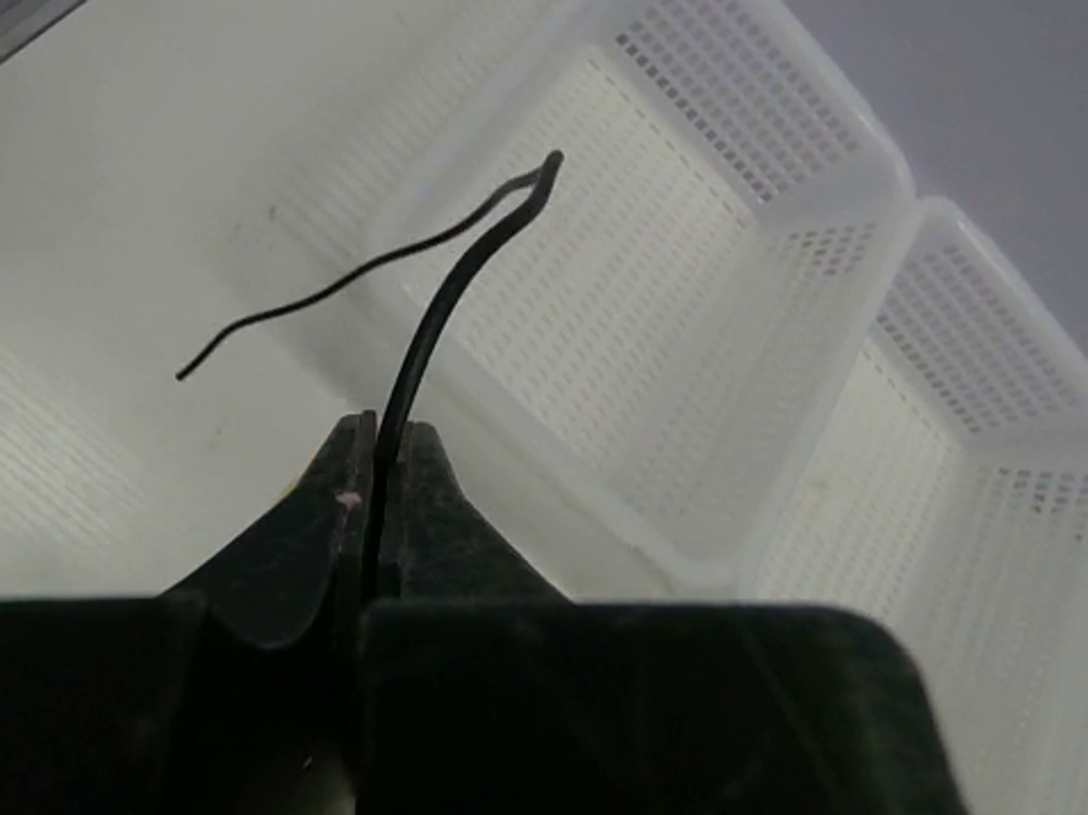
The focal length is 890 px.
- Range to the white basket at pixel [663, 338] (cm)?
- 59 cm
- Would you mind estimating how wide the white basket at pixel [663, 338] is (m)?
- 0.26 m
